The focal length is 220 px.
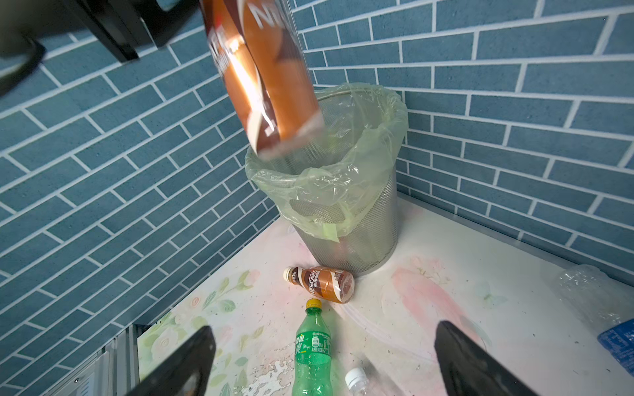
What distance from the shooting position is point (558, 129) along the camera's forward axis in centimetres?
30.9

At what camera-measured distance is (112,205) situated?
0.474 m

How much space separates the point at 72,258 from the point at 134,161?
227 mm

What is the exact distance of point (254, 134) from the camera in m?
0.145

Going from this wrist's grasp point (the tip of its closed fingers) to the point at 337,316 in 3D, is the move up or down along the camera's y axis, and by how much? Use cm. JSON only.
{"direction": "down", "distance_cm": 15.4}

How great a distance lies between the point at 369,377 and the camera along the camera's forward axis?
365 mm

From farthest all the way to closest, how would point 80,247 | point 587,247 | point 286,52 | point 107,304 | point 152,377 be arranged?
point 107,304 > point 80,247 > point 587,247 > point 286,52 > point 152,377

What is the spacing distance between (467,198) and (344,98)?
1.095ft

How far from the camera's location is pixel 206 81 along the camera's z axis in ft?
1.661

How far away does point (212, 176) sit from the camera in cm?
58.5

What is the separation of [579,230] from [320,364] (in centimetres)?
47.1

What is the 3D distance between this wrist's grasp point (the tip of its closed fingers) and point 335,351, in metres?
0.368

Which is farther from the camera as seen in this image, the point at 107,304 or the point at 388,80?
the point at 107,304

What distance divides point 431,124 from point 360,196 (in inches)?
10.41

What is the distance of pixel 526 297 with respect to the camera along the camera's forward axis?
0.372m

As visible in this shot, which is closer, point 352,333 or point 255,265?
point 352,333

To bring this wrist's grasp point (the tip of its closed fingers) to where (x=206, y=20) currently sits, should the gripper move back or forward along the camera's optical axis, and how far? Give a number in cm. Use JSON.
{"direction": "forward", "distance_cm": 3.6}

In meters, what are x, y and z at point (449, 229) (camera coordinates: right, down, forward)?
(0.284, 0.046, 0.498)

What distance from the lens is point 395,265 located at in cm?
48.2

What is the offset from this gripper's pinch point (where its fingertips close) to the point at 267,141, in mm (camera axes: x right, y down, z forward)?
(-35, -91, 52)

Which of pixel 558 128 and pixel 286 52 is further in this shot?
pixel 558 128

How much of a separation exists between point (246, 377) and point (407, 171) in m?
0.556

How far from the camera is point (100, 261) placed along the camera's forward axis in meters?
0.496

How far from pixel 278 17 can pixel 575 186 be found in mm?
458

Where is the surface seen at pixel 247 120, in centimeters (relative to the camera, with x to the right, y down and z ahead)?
(-4.7, -5.2, 14.1)

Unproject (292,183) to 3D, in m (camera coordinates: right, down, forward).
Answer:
(-0.036, -0.027, 0.272)

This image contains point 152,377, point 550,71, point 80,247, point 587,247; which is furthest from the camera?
point 80,247
